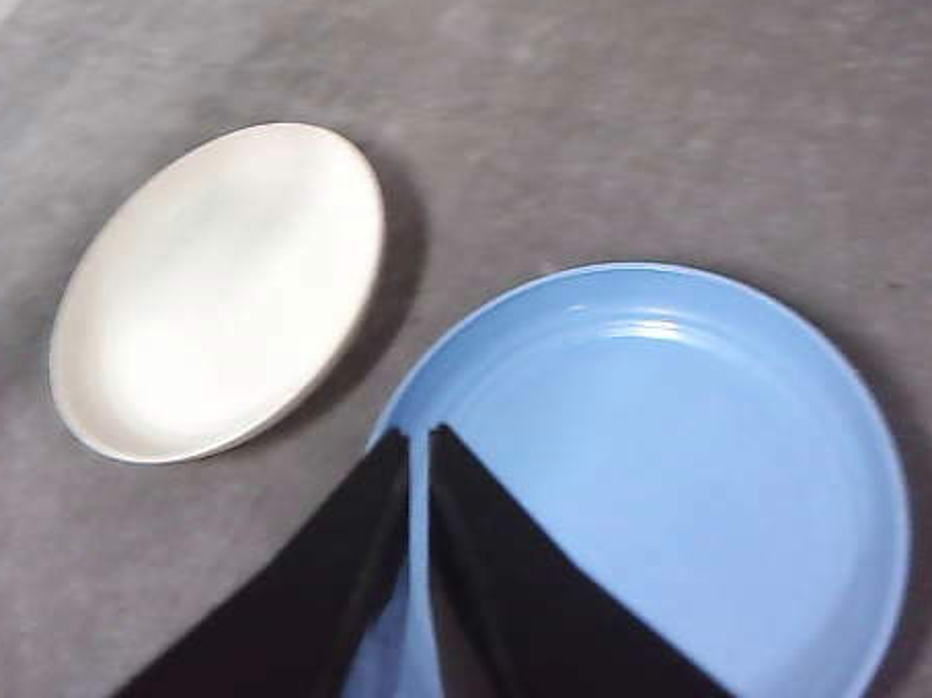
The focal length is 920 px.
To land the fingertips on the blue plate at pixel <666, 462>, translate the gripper 0.095m to the right, 0.136m down and 0.193m forward.
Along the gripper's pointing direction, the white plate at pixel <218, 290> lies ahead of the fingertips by 0.356m.
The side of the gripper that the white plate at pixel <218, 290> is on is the left.
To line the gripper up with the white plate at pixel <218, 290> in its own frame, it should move 0.107m to the left and 0.139m down.
